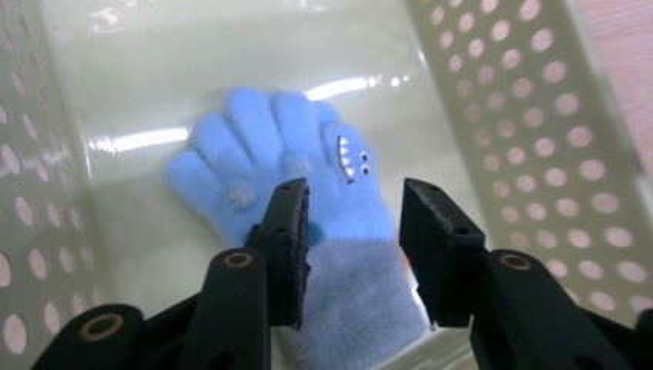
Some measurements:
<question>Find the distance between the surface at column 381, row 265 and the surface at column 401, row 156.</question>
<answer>Roughly 7.3 cm.</answer>
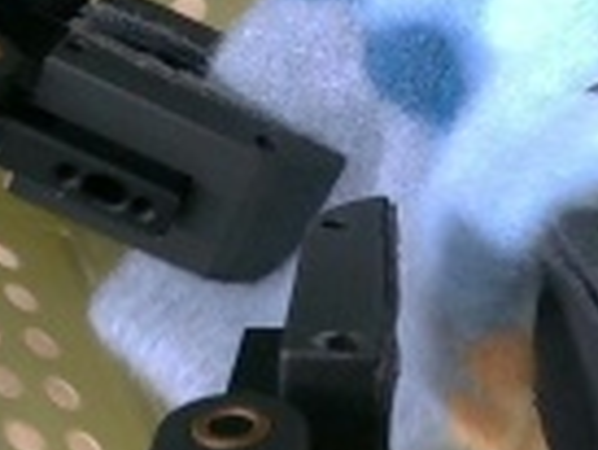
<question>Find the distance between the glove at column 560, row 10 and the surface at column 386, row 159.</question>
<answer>Roughly 3.0 cm.</answer>
